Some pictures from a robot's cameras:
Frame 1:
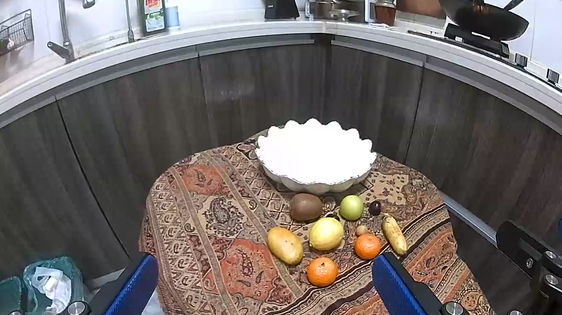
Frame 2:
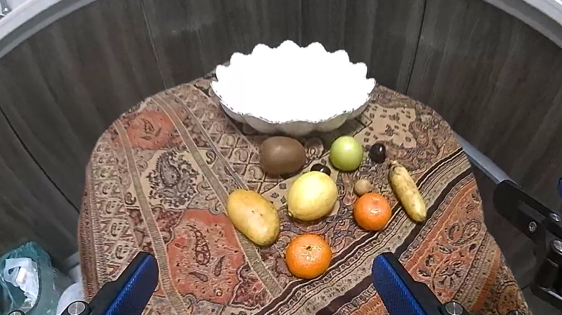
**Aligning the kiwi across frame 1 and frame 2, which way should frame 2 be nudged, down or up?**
down

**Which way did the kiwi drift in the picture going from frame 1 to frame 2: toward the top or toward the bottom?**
toward the top

